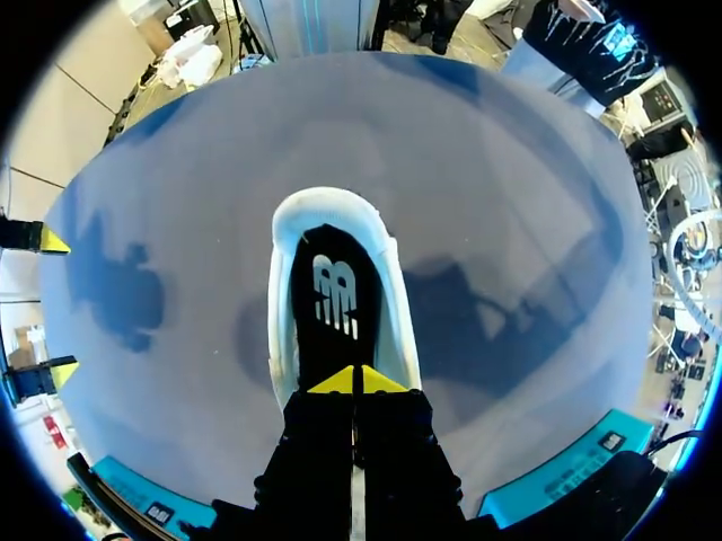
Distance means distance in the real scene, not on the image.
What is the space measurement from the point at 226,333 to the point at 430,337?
0.190 m

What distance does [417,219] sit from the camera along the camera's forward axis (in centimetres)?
20.7

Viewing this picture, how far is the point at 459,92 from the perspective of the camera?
0.712ft

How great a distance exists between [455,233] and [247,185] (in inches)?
8.05

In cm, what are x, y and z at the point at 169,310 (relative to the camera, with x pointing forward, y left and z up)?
(19.4, 20.3, -3.7)

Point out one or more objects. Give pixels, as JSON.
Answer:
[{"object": "insole", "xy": [333, 287]}]

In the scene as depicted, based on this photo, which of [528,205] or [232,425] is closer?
[232,425]

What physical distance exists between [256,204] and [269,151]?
0.059 meters

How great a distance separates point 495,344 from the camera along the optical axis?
8.12 inches

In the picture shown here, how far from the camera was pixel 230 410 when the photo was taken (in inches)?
7.62

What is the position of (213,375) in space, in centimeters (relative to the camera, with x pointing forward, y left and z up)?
(19.4, 14.8, -10.1)

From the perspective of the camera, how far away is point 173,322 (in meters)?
0.194

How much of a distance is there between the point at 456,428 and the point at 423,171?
0.879 feet

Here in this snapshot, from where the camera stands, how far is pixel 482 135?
215 mm

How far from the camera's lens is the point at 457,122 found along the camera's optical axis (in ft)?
0.703

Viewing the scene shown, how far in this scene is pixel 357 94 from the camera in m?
0.211
